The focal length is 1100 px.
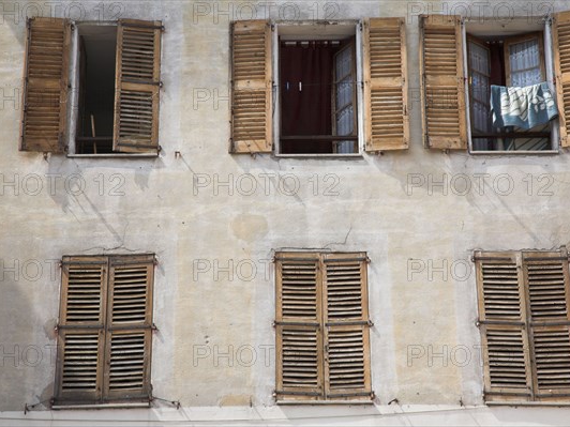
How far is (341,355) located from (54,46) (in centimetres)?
538

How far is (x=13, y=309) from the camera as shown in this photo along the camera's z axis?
13211mm

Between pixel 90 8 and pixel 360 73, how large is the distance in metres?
3.63

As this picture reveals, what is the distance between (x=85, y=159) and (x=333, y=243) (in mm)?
3275

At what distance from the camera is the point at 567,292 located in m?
13.2

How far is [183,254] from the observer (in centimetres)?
1336

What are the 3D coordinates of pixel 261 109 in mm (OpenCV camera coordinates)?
(-291, -1313, 13856)

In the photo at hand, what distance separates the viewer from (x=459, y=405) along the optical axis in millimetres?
12797

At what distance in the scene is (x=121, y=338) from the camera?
1311 centimetres

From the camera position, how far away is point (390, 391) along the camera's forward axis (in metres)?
12.9

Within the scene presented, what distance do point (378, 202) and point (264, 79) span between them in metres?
2.17

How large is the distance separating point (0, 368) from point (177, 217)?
2750 millimetres

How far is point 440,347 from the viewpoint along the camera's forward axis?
13.0 m

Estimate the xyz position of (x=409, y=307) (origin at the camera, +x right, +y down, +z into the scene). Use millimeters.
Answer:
(1497, 1131, 13140)

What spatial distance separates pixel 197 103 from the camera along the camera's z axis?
45.7 ft

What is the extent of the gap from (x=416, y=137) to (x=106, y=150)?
4183 mm

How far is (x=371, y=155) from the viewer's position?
1371cm

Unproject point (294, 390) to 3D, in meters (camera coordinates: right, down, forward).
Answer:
(0.11, 2.08, 12.90)
